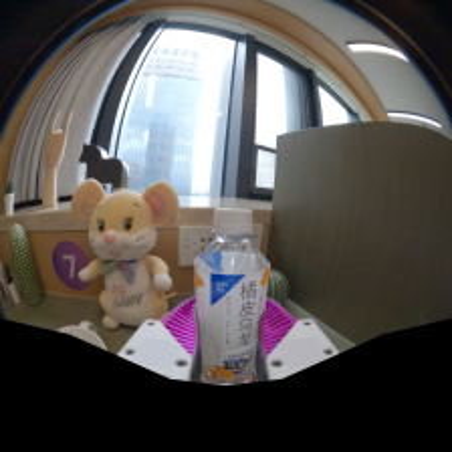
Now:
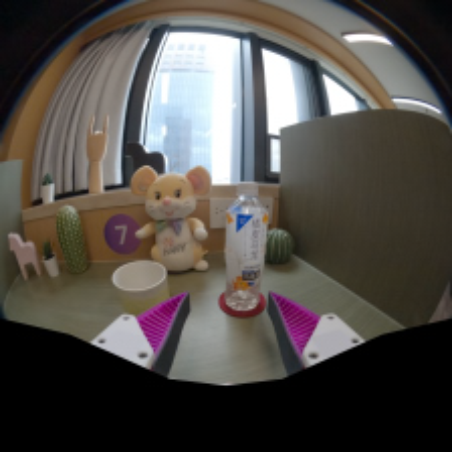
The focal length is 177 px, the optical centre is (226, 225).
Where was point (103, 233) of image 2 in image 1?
[52, 261]
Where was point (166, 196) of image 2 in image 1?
[110, 229]
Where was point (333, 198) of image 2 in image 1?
[351, 236]
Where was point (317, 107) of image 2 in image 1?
[309, 119]
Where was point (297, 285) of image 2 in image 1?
hidden
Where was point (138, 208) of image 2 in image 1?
[86, 236]
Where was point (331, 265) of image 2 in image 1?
[337, 317]
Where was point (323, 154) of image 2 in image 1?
[340, 173]
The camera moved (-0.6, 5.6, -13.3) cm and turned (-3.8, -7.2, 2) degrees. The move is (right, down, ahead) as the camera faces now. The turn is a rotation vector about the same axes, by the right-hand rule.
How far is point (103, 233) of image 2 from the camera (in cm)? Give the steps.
Same point in image 1: (52, 261)
Lens distortion: too large to triangulate
Estimated depth ≈ 41.5 cm
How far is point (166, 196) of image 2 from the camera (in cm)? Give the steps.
Same point in image 1: (110, 229)
Lens distortion: too large to triangulate
Estimated depth ≈ 35.9 cm
